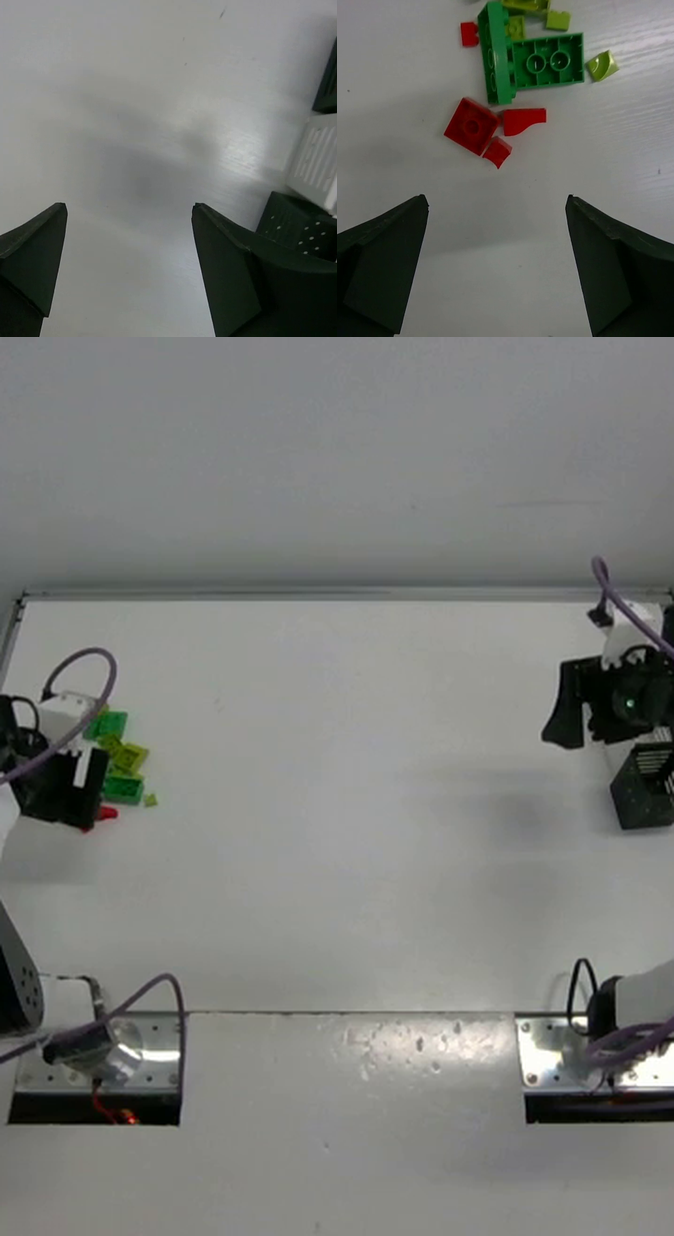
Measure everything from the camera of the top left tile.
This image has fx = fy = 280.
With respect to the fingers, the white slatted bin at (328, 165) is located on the right.
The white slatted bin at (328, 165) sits 212 millimeters from the camera.
